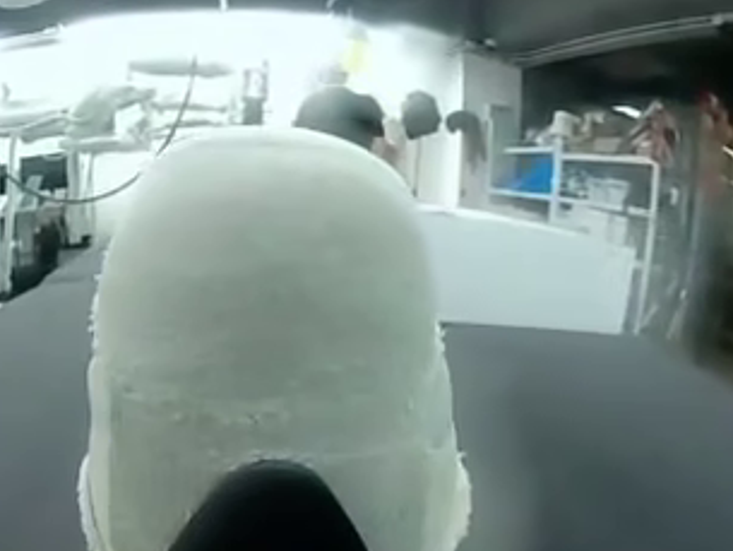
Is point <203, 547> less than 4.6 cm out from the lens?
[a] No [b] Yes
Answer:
a
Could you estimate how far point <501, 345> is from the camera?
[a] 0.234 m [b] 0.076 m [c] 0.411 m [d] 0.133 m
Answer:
c
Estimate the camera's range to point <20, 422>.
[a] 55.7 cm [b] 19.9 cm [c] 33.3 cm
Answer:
b
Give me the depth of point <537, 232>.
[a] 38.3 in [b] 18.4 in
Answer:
b
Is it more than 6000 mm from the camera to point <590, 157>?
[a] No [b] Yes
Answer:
a
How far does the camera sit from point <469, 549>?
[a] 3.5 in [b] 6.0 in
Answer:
b
